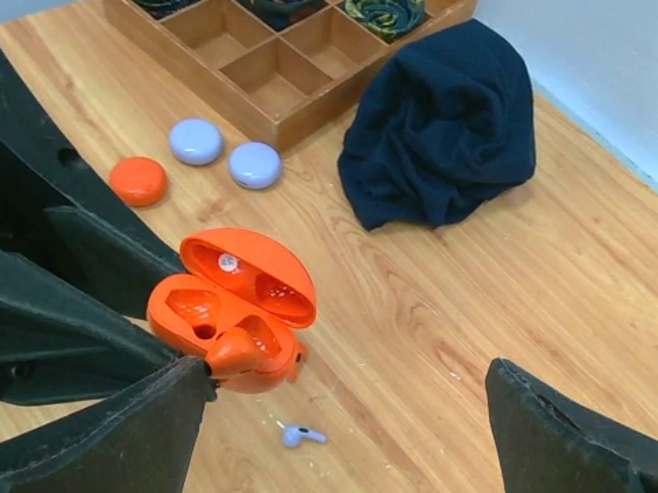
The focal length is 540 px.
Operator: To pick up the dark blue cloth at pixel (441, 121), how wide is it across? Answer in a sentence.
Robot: The width of the dark blue cloth at pixel (441, 121) is 19.6 centimetres.
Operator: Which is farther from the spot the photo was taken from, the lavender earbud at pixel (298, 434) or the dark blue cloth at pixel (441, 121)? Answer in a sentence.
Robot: Depth comparison of the lavender earbud at pixel (298, 434) and the dark blue cloth at pixel (441, 121): the farther is the dark blue cloth.
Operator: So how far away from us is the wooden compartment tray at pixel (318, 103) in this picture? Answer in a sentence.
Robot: In this image, the depth of the wooden compartment tray at pixel (318, 103) is roughly 52.5 centimetres.
